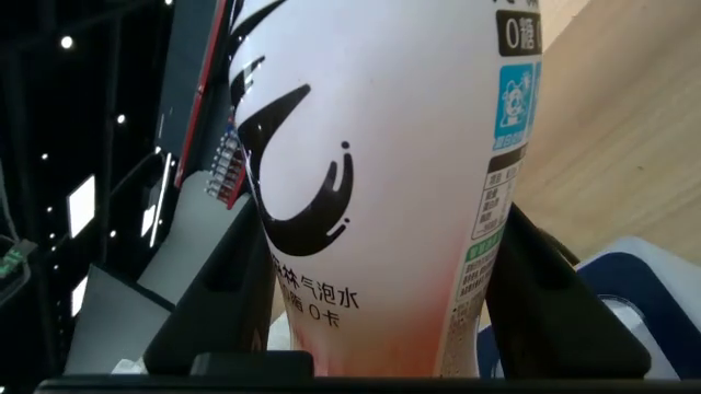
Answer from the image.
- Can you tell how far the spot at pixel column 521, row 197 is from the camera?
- 31.4 centimetres
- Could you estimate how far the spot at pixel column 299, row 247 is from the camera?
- 8.0 centimetres
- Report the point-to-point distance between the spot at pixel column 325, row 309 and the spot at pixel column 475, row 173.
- 4.6 centimetres
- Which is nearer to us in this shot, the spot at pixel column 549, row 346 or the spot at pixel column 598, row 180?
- the spot at pixel column 549, row 346
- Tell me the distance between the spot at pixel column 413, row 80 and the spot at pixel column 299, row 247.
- 4.3 centimetres
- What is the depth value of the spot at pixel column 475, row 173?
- 7.0 centimetres
